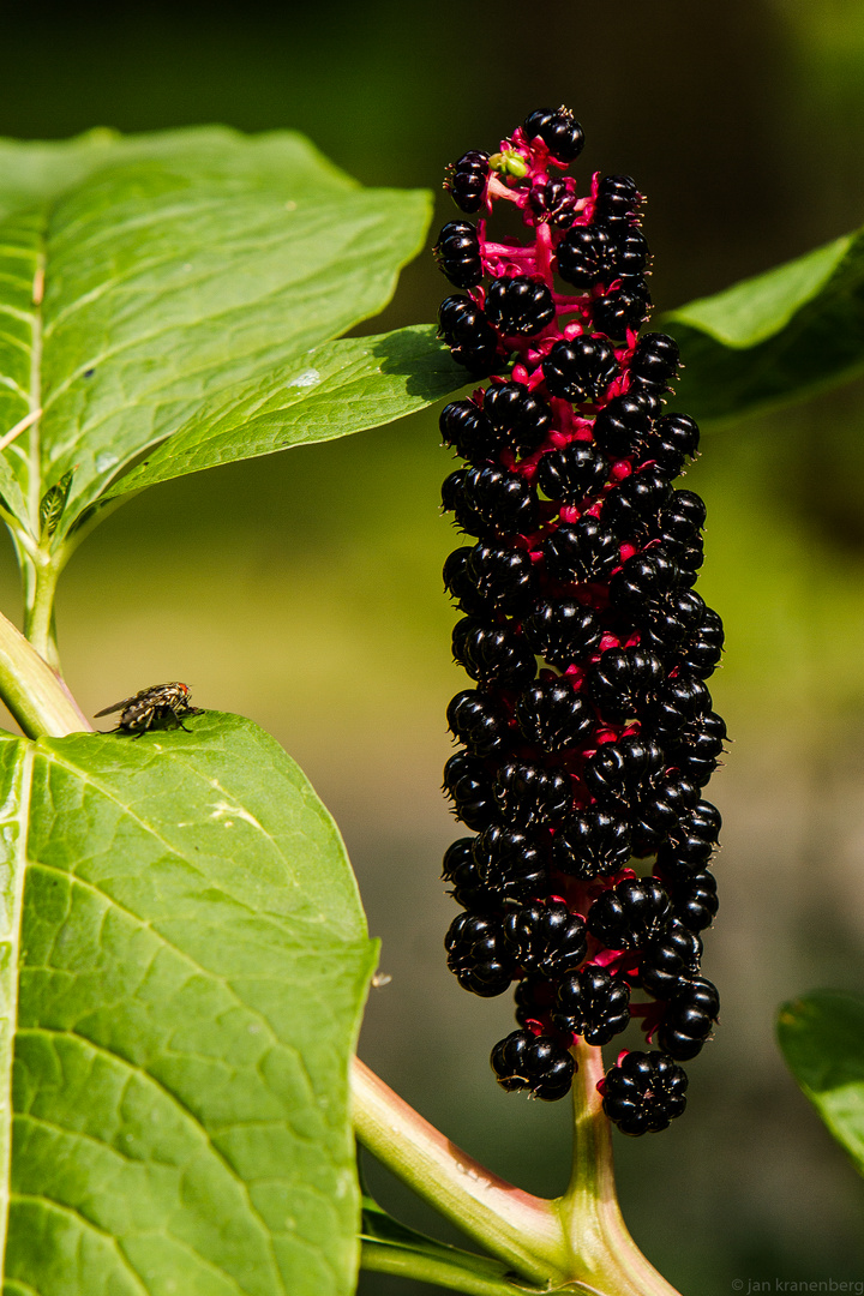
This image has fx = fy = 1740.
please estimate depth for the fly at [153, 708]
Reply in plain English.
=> About 16.2cm.
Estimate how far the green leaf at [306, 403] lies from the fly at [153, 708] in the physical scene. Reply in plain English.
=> Looks like 3.2cm.
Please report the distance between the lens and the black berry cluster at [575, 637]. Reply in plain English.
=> About 15.3cm from the camera.
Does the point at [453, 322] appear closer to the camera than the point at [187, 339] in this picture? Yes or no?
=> Yes.
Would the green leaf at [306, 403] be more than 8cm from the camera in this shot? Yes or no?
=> Yes.
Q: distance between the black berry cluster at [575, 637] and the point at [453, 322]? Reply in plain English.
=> roughly 3.0cm
